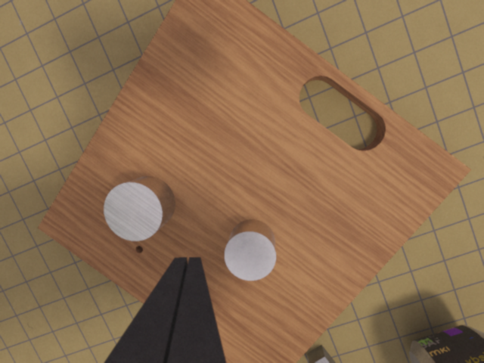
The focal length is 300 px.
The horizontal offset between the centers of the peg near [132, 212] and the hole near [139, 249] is 29 mm.
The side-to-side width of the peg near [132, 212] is 30 mm.
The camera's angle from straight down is 11 degrees.
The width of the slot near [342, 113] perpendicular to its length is 21 mm.
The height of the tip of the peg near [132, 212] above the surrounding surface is 21 mm.
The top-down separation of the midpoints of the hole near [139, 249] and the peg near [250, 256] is 66 mm.
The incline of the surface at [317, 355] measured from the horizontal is 90 degrees.
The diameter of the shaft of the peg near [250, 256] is 25 mm.
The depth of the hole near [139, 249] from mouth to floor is 6 mm.
